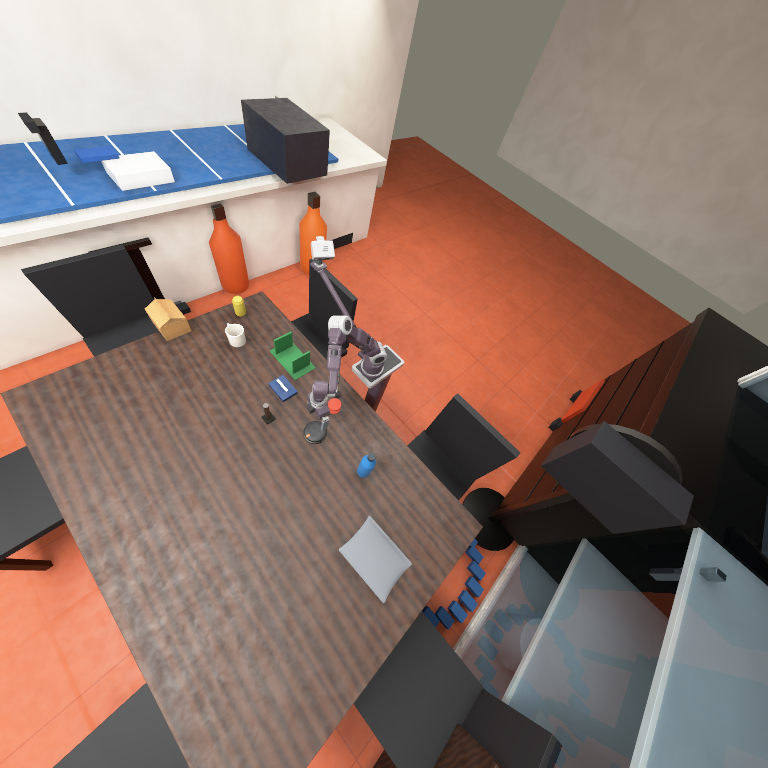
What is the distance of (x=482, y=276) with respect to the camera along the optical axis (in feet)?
12.90

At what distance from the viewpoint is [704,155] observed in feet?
14.55

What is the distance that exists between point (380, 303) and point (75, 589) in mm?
3023

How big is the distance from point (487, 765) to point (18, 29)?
13.823 ft

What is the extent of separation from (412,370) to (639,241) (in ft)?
18.14

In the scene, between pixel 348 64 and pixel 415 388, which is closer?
pixel 415 388

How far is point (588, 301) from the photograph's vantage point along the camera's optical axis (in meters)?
4.17

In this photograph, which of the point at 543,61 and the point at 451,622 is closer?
the point at 451,622

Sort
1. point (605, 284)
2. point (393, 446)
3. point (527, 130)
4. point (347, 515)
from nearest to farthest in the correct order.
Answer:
point (347, 515), point (393, 446), point (605, 284), point (527, 130)

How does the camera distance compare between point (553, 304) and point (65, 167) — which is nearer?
point (65, 167)

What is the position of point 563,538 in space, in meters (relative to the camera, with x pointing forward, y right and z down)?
(1.842, 1.088, 0.936)

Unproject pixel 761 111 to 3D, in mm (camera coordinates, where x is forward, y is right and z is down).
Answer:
(3936, 4890, -3530)

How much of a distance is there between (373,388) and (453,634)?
5.248ft

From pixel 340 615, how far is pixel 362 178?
3.57m

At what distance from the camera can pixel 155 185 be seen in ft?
6.70

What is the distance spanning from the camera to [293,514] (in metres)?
1.31

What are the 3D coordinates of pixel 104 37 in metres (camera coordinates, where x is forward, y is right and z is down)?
(1.952, -1.796, -2.226)

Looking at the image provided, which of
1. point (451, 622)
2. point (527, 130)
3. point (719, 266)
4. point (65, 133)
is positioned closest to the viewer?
point (451, 622)

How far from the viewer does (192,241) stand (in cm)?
238.8

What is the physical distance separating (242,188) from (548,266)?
13.349 feet

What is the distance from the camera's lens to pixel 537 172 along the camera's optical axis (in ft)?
19.57

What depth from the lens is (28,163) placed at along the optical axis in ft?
6.20

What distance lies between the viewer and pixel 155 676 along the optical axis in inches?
38.66
